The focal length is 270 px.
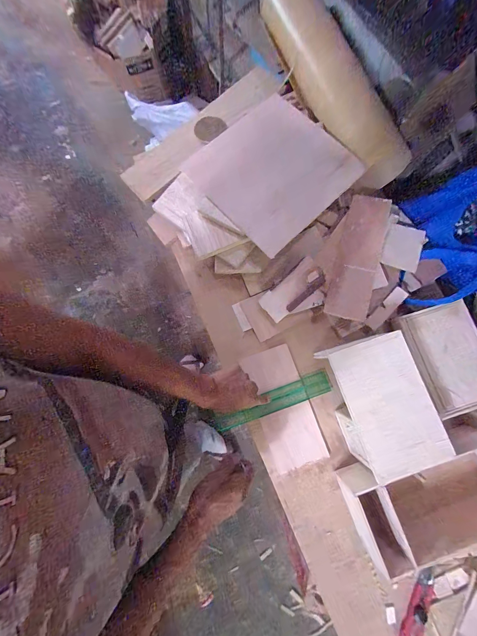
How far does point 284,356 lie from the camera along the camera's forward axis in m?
0.599

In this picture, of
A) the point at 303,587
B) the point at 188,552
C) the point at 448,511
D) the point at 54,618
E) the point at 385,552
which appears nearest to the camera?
the point at 54,618

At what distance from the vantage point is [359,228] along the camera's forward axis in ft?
1.934

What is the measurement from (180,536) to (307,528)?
0.988ft

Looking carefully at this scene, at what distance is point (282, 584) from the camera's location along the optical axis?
1.206m

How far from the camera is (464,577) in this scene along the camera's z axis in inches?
20.35

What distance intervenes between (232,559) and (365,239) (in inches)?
59.34

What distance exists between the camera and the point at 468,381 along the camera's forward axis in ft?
1.737

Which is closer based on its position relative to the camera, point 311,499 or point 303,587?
point 311,499

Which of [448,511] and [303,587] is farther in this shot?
[303,587]

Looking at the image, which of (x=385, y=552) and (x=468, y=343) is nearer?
(x=385, y=552)

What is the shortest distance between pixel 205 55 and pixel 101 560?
5.648ft

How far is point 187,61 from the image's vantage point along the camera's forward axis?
53.63 inches

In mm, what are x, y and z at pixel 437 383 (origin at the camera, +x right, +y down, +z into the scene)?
(397, 132, 532)

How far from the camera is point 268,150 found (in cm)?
59.4

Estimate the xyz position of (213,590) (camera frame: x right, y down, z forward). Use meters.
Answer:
(-0.113, 1.251, 1.222)

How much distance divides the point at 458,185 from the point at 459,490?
0.618 metres

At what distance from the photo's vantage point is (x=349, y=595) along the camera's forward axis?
538 mm

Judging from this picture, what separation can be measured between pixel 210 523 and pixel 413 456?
13.53 inches

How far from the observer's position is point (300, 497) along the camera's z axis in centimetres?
55.3

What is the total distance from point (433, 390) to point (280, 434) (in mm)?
321

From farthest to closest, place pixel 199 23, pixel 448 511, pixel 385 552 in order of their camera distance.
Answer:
pixel 199 23, pixel 448 511, pixel 385 552

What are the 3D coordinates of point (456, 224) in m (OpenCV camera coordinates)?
(0.463, -0.199, 0.565)
